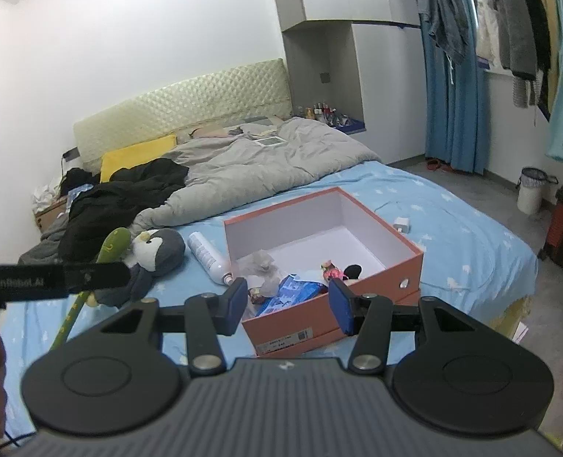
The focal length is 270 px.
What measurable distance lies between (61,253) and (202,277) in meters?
0.587

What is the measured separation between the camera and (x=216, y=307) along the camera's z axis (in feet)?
0.311

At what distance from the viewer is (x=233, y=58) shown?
6.036 ft

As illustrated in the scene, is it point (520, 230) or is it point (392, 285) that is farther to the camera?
point (520, 230)

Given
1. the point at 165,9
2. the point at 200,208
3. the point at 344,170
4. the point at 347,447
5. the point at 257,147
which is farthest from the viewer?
the point at 165,9

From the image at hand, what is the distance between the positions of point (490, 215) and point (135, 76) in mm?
2798

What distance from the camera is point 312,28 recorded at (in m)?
1.746

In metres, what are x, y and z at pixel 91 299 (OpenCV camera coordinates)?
(-0.466, 0.178, 0.536)

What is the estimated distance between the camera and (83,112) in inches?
64.16

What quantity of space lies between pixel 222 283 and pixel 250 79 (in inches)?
71.20

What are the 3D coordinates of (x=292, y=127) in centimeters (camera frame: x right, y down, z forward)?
(6.0, -55.9, 143.3)

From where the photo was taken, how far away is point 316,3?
1.332 meters

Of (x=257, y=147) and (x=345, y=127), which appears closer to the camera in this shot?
(x=257, y=147)

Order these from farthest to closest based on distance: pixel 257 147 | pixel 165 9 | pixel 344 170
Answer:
pixel 165 9 → pixel 257 147 → pixel 344 170

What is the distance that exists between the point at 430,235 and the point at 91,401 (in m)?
0.703

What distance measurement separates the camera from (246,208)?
0.903 meters

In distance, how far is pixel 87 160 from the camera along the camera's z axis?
173.7cm

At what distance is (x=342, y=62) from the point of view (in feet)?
5.942

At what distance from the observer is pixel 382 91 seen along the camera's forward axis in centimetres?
181.7

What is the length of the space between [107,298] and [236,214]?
1.595ft

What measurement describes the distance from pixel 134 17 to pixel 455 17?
7.241 ft

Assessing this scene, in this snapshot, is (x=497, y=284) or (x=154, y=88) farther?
(x=154, y=88)

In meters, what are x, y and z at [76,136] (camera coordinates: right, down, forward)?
(-1.647, -0.716, 1.638)
